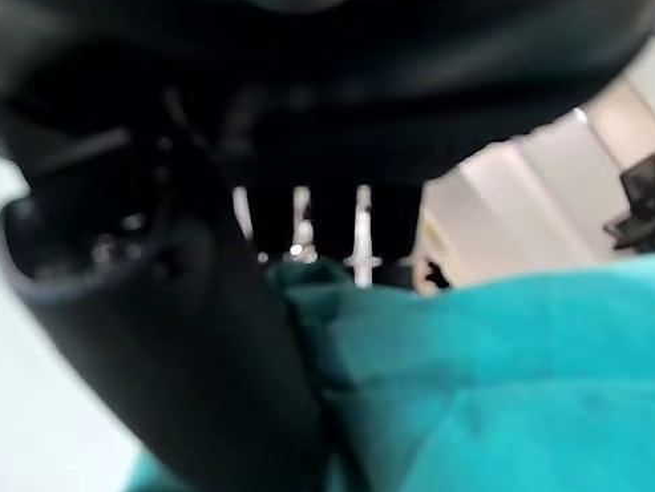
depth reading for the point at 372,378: 3.0 inches.
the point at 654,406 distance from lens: 2.5 inches.
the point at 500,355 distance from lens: 2.9 inches.
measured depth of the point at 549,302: 3.1 inches.
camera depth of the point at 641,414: 2.5 inches.
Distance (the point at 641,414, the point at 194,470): 3.1 inches.
